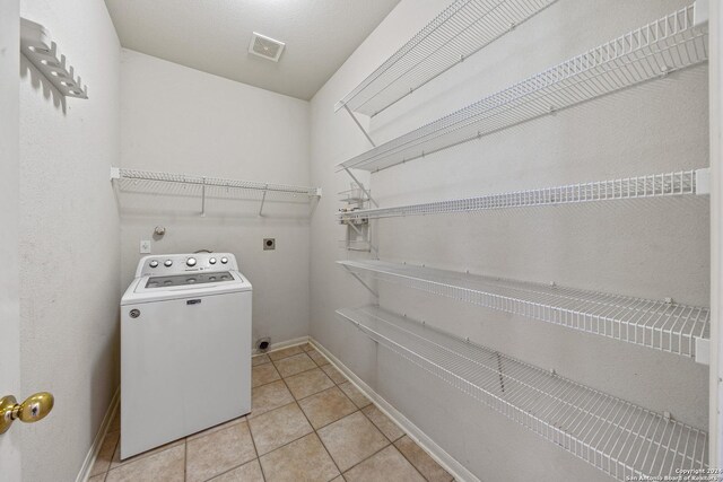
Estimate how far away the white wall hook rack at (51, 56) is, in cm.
92.3
